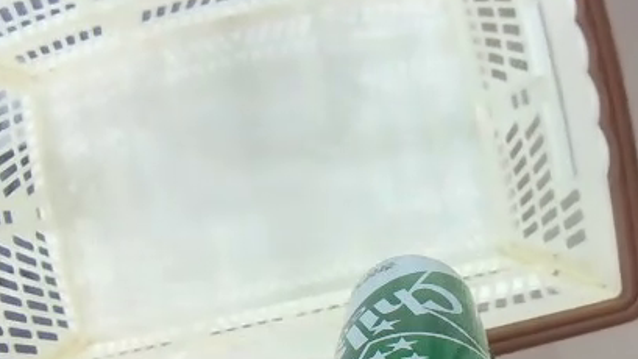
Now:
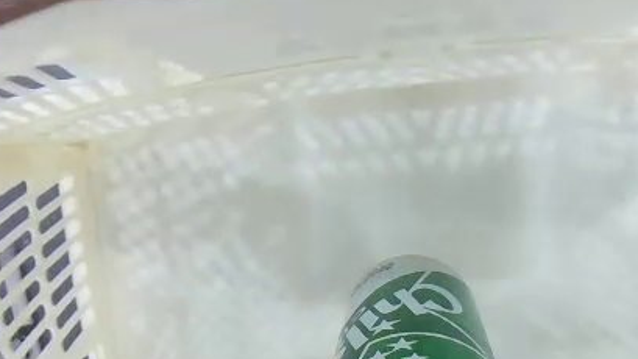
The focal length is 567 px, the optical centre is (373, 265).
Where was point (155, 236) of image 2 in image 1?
[81, 128]
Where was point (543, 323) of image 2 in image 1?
[323, 147]
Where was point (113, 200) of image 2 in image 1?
[54, 110]
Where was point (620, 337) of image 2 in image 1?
[377, 152]
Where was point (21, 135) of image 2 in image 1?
[9, 55]
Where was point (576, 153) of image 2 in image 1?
[330, 43]
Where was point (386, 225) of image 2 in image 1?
[219, 99]
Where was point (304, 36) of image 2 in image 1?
out of view
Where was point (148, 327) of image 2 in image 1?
[78, 188]
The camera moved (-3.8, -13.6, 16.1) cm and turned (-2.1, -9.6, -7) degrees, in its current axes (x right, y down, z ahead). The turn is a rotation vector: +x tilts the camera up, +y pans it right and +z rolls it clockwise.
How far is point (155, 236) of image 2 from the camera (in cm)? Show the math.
Match in image 1: (81, 128)
Lens distortion: too large to triangulate
Depth ≈ 27.8 cm
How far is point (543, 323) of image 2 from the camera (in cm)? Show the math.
Match in image 1: (323, 147)
Lens distortion: too large to triangulate
Depth ≈ 27.0 cm
